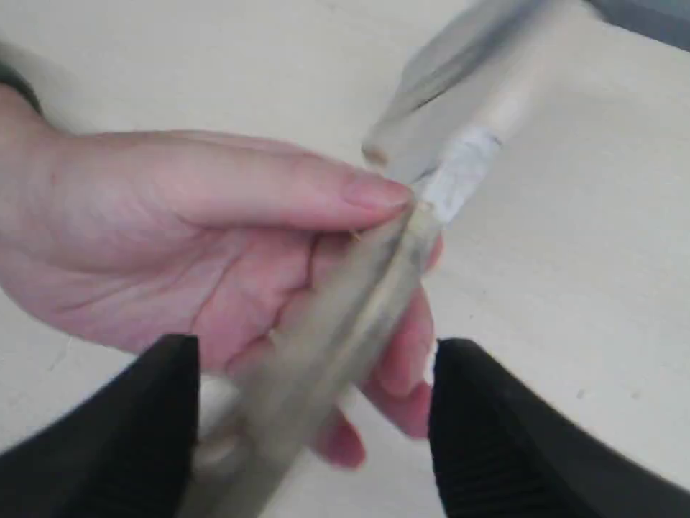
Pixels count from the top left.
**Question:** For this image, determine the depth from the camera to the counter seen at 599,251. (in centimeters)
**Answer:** 31.3 cm

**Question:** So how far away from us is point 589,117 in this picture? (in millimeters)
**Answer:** 329 mm

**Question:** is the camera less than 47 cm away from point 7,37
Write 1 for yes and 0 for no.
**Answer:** 1

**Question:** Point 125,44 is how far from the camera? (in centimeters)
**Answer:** 32.7 cm

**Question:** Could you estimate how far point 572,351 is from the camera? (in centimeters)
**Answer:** 30.2 cm

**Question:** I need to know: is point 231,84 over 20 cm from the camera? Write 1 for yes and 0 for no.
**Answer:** 1

